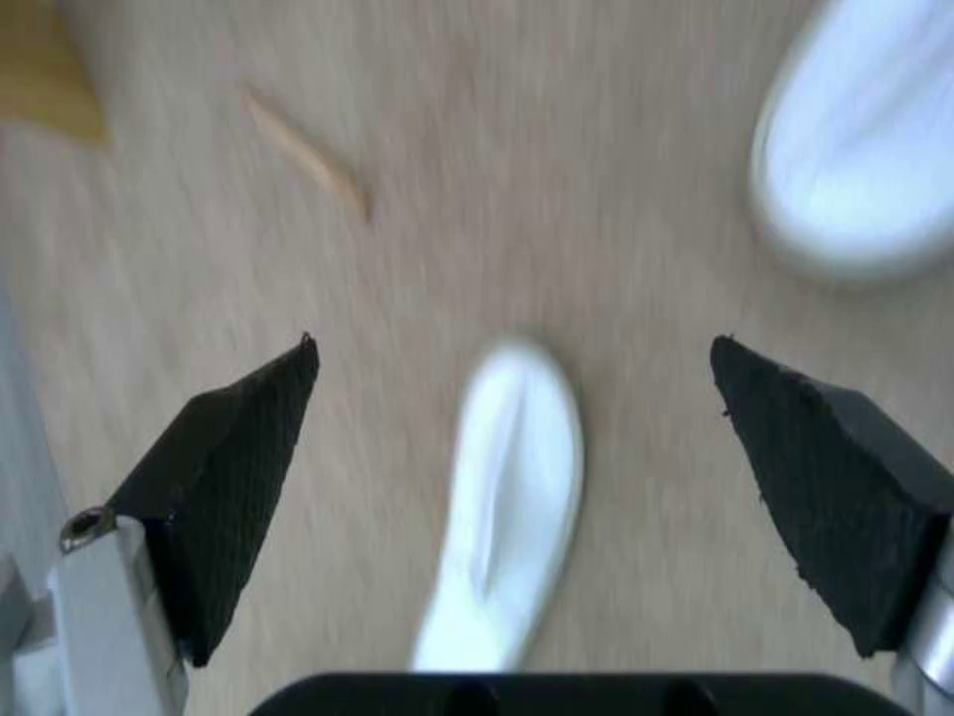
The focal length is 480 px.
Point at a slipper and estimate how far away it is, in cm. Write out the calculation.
Location: (518, 463)
Edge pixels: (450, 502), (573, 526)
Apparent size = sqrt((573 - 450)^2 + (526 - 502)^2) = 125 px
Actual size ≈ 9.4 cm
Distance from the camera = focal length * actual size / apparent size = 480 * 9.4 / 125 = 36.1 cm
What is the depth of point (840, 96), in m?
0.231
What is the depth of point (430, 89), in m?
0.411
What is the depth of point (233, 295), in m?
0.589
